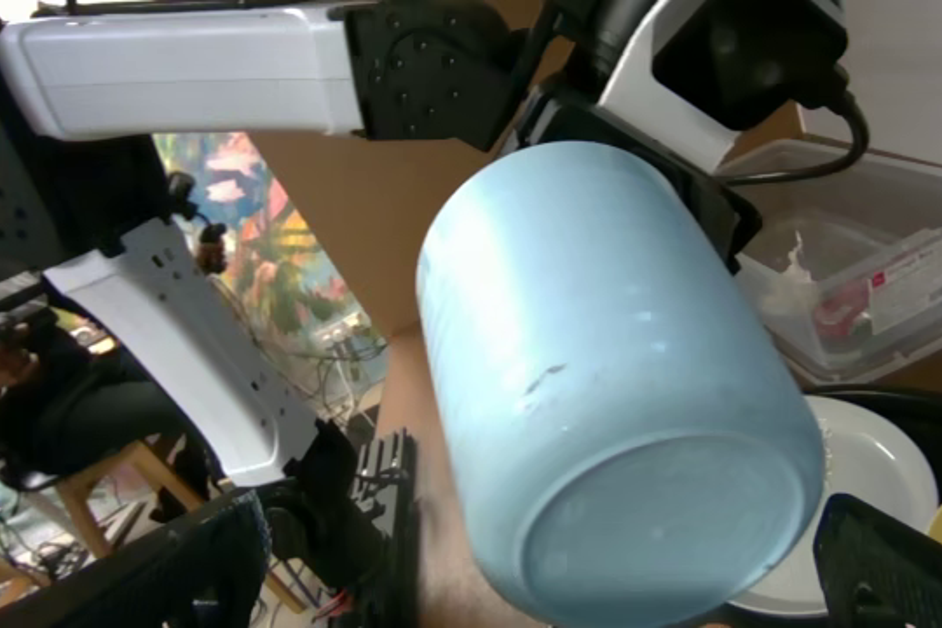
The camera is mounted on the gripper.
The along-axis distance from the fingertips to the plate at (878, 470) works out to 245 mm.
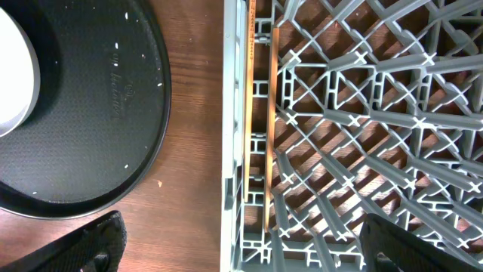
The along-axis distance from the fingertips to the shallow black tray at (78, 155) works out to 219 mm.
